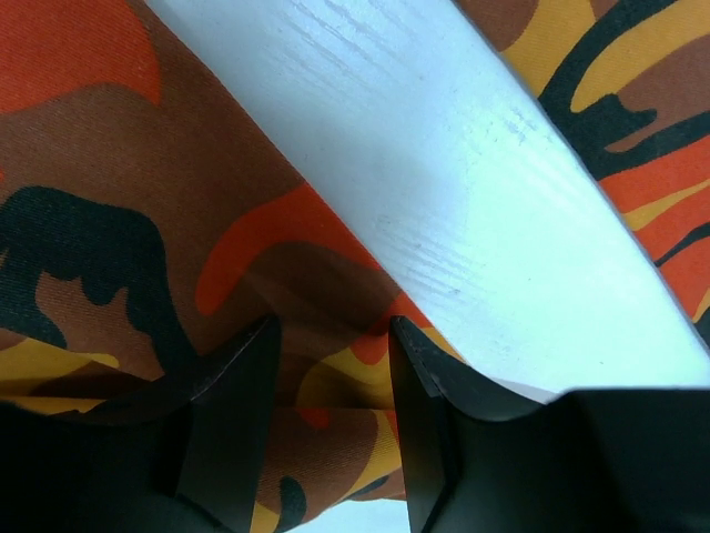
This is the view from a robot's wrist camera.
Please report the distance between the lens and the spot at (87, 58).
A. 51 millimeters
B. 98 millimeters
B
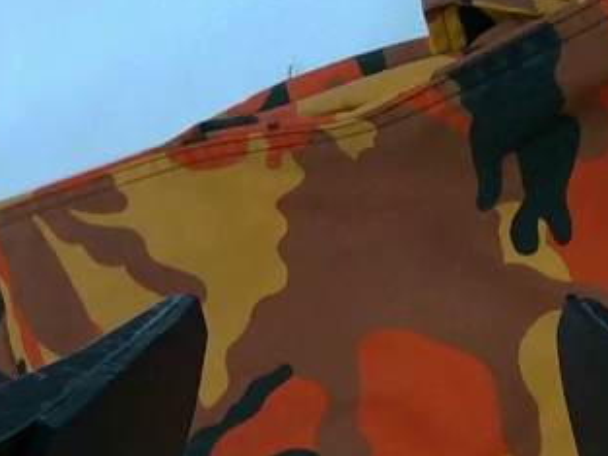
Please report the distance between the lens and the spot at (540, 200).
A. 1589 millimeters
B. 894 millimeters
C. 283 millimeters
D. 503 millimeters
C
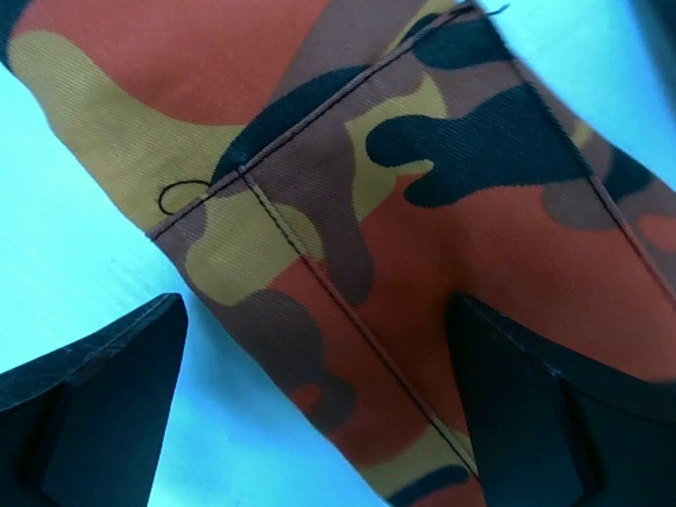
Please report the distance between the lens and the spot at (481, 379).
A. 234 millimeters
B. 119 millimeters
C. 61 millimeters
B
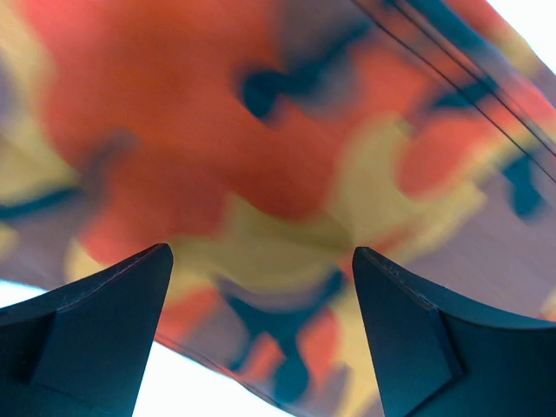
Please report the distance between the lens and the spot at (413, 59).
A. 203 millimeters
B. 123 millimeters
B
